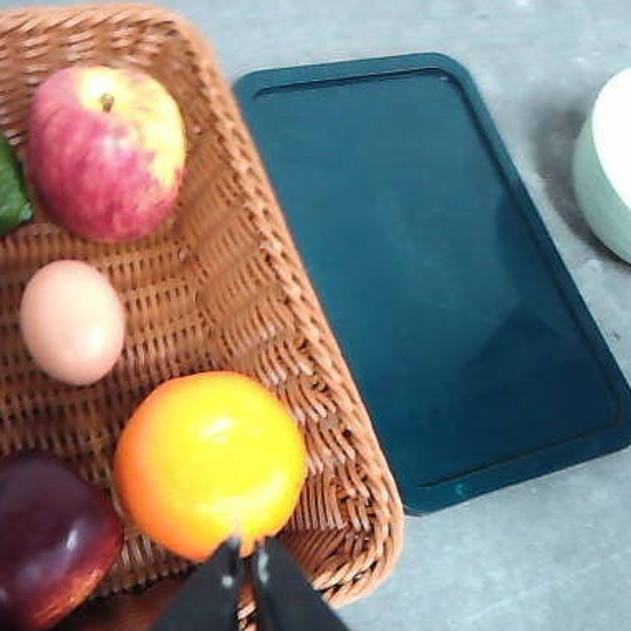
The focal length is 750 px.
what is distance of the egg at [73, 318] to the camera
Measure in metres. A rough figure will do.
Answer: 0.31 metres
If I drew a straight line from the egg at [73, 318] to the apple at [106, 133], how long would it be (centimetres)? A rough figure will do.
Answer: 8 centimetres
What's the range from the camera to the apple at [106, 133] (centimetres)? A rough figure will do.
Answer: 32 centimetres
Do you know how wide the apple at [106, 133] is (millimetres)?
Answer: 67 millimetres
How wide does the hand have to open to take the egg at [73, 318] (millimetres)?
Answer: 43 millimetres
